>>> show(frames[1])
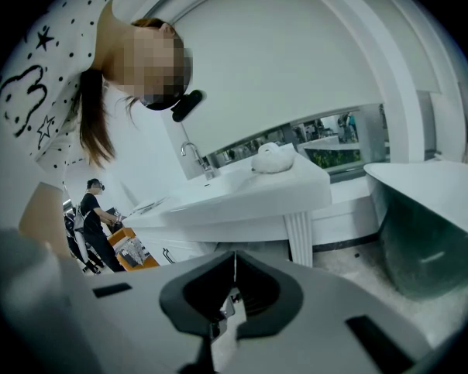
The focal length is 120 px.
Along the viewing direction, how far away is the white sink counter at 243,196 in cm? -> 18.4
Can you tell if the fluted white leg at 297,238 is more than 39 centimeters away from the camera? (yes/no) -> No.
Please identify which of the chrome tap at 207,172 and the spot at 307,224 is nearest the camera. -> spot at 307,224
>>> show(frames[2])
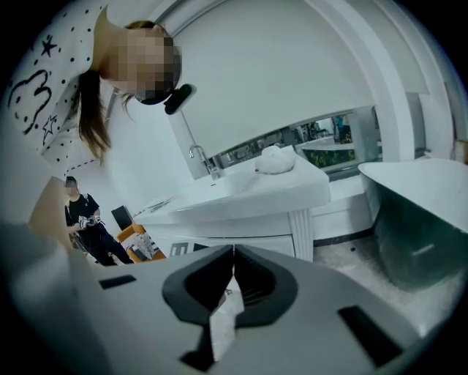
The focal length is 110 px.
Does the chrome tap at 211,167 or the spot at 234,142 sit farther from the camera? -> spot at 234,142
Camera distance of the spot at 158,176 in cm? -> 109.3
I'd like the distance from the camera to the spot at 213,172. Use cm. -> 72.7
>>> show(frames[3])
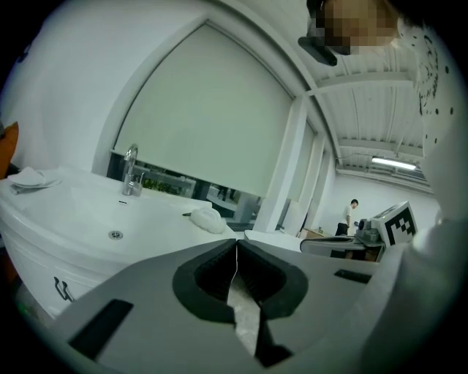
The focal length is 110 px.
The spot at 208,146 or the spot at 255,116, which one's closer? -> spot at 208,146
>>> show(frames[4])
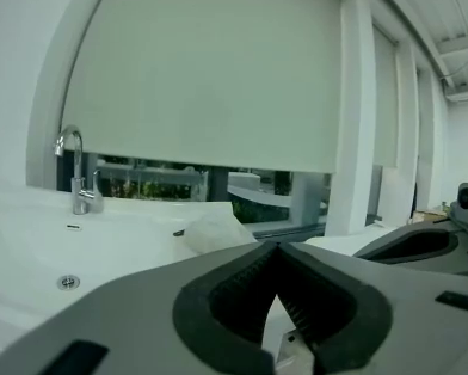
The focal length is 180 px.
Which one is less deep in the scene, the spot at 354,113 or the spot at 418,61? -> spot at 354,113
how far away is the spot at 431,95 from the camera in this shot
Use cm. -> 136.1
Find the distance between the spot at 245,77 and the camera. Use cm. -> 80.3
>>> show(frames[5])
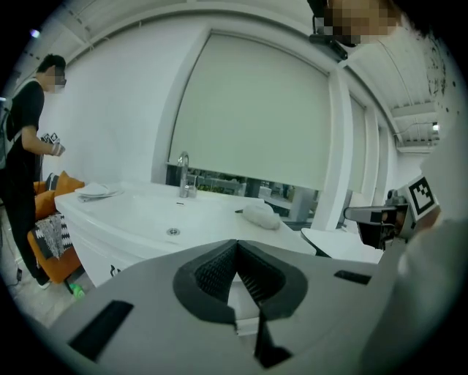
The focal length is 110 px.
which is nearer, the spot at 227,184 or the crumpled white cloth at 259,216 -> crumpled white cloth at 259,216
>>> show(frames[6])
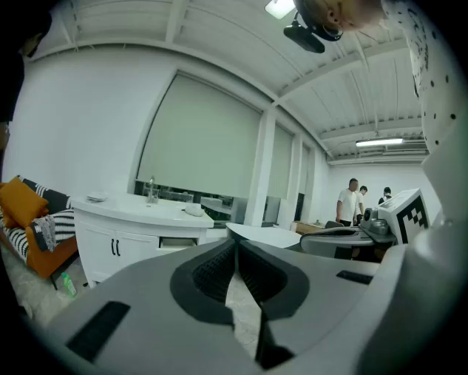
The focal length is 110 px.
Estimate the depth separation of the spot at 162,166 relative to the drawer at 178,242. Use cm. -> 38.3
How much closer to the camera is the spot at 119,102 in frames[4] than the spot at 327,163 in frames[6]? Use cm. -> 254.5
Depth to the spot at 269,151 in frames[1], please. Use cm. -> 36.3
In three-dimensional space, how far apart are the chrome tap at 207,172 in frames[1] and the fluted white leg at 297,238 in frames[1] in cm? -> 61.6
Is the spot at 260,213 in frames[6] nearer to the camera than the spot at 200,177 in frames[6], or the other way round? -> spot at 200,177 in frames[6]
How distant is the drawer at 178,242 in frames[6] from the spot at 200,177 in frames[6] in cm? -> 82.8
